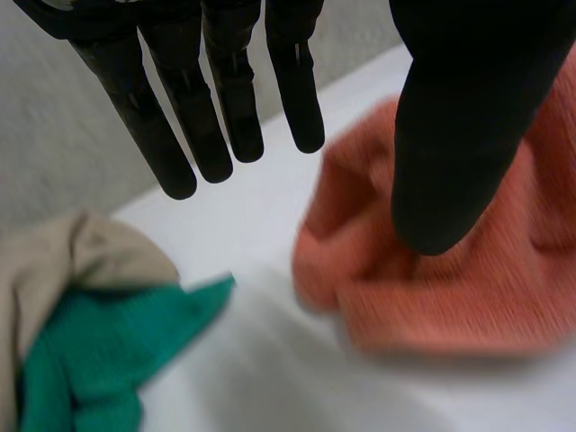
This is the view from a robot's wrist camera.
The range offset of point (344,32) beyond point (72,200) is 0.22 m.
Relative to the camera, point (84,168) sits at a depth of 0.59 m.
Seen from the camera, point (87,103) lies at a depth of 0.57 m.
